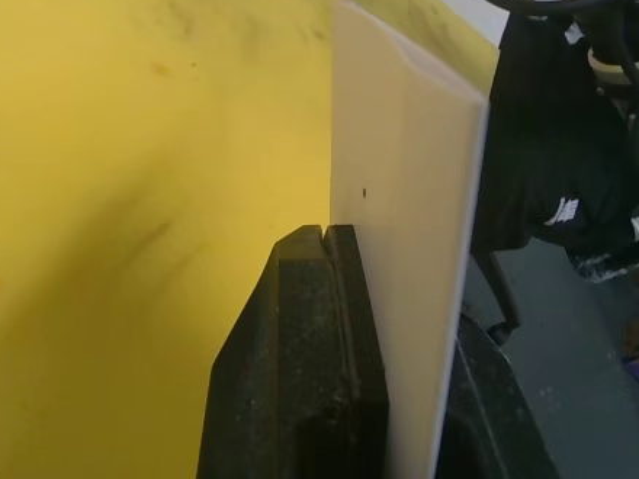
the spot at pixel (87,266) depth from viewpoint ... 13.9 cm.
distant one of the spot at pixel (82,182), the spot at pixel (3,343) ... The spot at pixel (82,182).
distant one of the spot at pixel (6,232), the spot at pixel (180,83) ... The spot at pixel (180,83).
